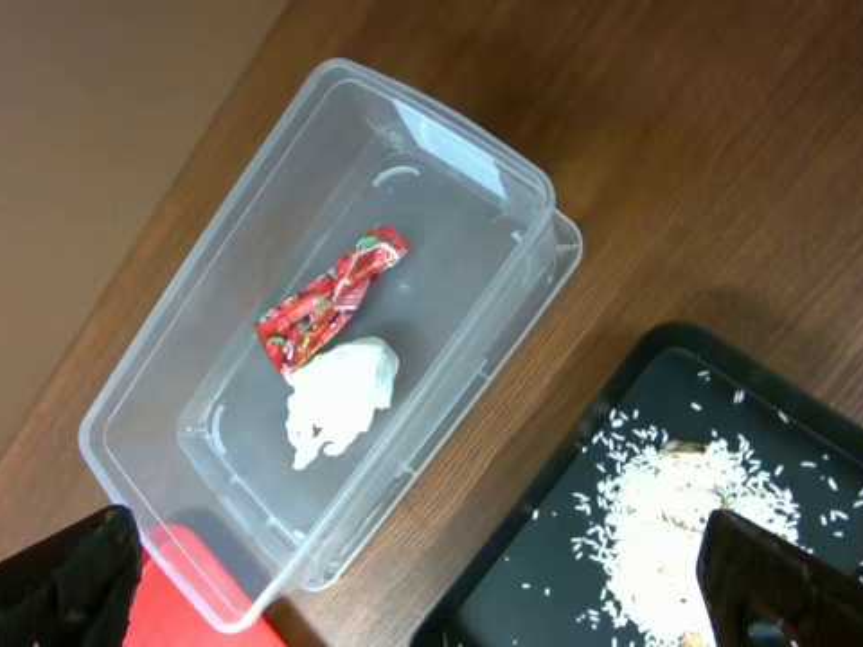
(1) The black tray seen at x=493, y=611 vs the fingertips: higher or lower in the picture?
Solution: Lower.
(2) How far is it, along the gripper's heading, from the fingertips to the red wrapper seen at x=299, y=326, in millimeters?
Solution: 327mm.
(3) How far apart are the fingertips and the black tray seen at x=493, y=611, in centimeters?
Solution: 32.0cm.
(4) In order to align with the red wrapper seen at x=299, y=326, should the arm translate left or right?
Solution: Left.
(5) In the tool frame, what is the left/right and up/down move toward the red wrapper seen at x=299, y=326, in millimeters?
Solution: 93mm to the left / 115mm down.
